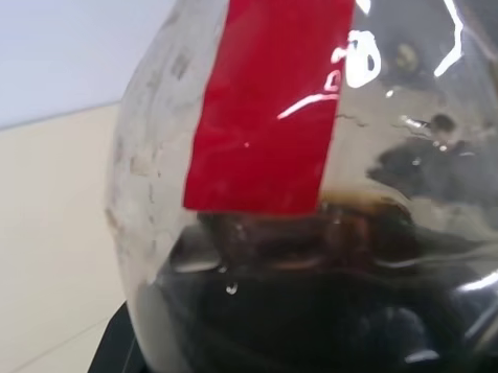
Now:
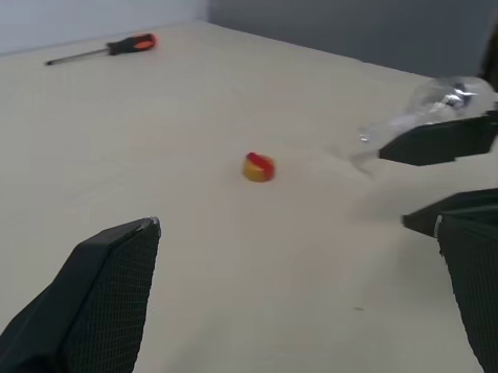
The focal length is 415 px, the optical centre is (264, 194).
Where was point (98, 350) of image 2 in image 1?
on the gripper
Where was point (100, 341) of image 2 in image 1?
on the gripper
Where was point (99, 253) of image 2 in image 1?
on the gripper
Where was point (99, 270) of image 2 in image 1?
on the gripper
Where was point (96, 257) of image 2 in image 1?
on the gripper
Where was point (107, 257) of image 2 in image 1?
on the gripper
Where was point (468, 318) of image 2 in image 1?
on the gripper
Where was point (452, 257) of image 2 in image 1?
on the gripper
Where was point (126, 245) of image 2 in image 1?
on the gripper
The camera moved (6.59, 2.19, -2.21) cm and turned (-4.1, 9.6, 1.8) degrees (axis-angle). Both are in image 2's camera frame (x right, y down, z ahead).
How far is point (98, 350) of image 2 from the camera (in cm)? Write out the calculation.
Same point in image 1: it moves with the camera, so can't triangulate
Depth ≈ 6.7 cm
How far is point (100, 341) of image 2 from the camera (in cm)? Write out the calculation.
Same point in image 1: it moves with the camera, so can't triangulate
Depth ≈ 6.8 cm
